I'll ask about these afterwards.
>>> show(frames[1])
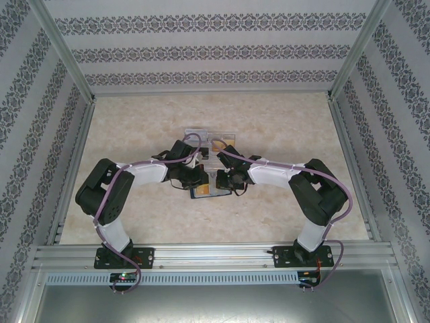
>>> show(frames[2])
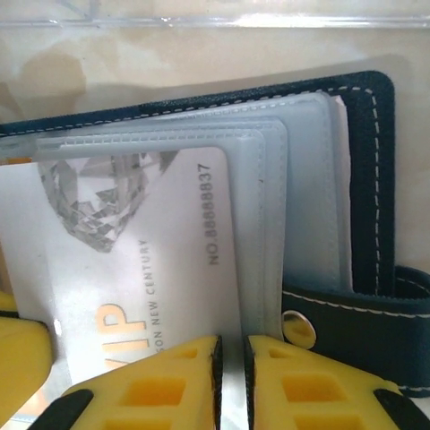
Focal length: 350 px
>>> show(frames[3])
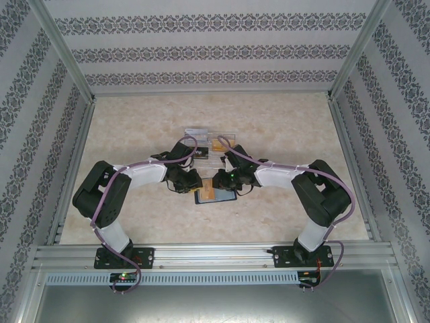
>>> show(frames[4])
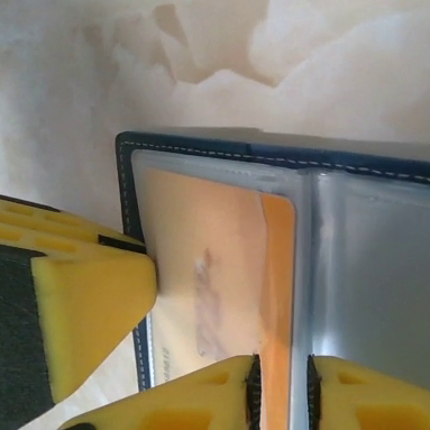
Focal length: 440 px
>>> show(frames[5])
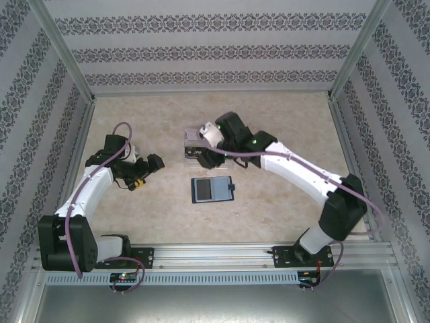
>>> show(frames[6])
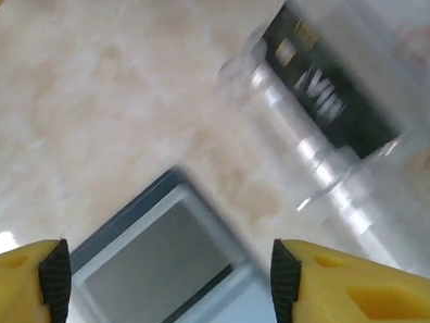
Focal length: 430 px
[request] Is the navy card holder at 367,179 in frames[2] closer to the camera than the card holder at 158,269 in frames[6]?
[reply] yep
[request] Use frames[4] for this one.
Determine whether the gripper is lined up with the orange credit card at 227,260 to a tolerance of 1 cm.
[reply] nope
